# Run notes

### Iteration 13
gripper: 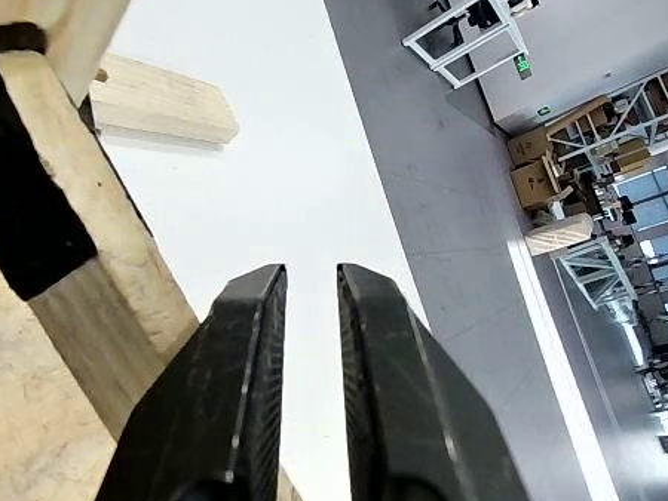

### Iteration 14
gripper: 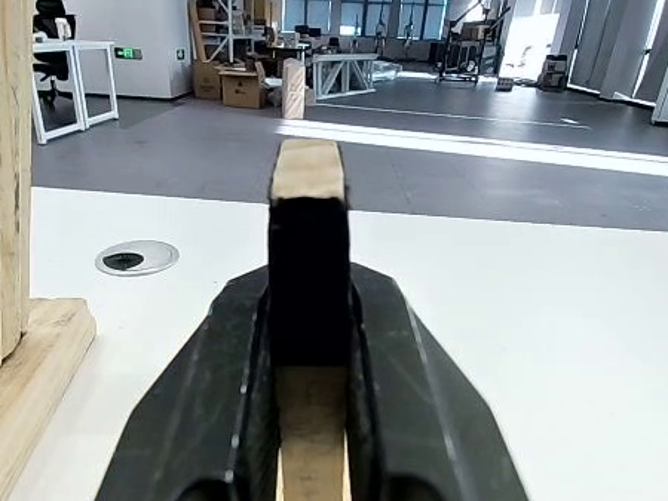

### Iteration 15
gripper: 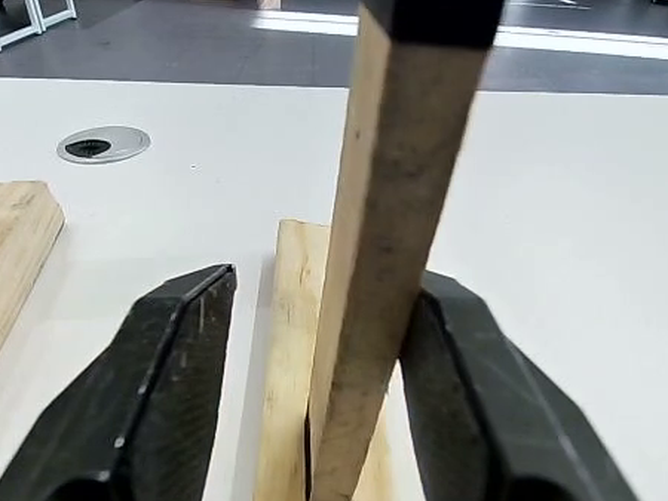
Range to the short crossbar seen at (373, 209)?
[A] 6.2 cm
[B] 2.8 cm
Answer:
[A]
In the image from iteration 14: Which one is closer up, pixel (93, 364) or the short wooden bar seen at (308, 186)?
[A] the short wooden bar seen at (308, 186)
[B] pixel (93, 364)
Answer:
[A]
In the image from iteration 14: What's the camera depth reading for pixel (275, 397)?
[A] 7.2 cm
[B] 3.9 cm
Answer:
[A]
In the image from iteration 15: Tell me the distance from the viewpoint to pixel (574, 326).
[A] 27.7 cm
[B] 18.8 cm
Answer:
[B]
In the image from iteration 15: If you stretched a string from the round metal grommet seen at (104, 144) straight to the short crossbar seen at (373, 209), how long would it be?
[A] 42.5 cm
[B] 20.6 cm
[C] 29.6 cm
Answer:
[C]
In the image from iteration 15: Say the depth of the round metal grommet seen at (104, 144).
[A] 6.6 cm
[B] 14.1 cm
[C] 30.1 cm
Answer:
[C]
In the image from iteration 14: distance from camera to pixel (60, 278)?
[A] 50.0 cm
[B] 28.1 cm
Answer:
[B]
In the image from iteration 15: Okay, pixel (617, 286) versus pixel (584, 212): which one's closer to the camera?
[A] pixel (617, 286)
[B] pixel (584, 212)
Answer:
[A]
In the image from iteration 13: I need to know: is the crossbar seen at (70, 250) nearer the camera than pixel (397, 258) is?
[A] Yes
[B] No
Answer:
[A]
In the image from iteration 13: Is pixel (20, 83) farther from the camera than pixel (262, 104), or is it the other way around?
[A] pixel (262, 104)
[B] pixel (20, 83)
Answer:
[A]
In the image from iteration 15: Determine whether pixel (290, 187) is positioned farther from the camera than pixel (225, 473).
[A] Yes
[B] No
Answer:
[A]
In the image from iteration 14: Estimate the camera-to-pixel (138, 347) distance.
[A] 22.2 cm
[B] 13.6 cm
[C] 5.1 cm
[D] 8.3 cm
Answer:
[A]
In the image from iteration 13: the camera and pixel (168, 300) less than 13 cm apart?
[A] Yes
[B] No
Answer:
[A]
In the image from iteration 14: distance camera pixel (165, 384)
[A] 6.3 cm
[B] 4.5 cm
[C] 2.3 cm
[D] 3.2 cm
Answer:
[A]
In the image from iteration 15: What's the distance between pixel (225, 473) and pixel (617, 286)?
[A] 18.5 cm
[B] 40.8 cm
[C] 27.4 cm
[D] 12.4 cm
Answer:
[A]
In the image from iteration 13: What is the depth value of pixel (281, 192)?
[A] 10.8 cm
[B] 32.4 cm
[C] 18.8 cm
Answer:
[B]
